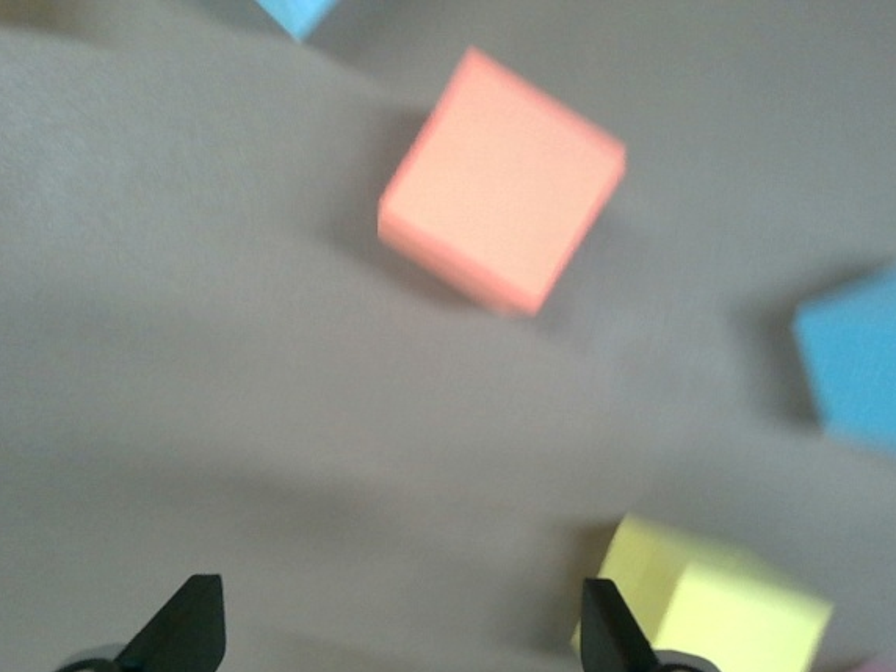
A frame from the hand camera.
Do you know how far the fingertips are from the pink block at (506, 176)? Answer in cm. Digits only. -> 13.6
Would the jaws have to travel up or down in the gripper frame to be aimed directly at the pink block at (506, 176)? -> up
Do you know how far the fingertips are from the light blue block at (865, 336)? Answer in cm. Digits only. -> 21.1
